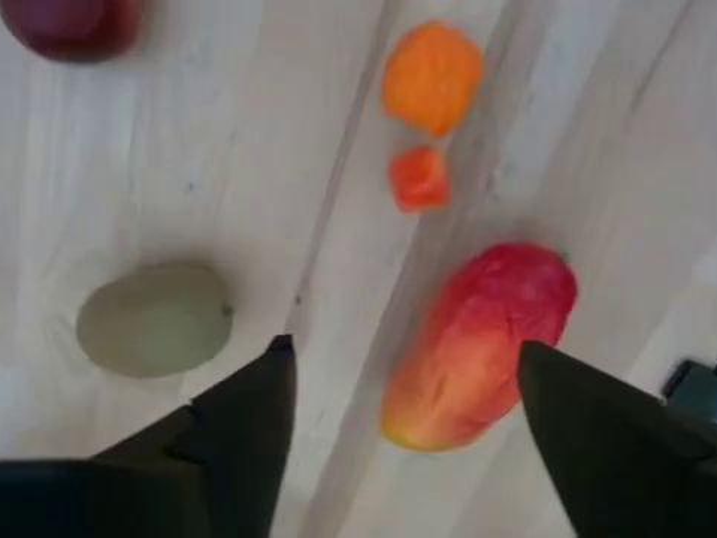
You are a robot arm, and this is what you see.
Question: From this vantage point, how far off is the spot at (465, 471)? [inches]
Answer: 11.6 in

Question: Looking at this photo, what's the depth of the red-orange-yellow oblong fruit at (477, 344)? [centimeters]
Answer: 20.5 cm

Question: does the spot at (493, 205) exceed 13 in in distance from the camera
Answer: no

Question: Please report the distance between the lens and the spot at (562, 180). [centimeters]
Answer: 22.4 cm

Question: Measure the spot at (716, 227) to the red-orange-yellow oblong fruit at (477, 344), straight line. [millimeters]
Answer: 135 mm

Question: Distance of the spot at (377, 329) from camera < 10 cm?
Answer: no

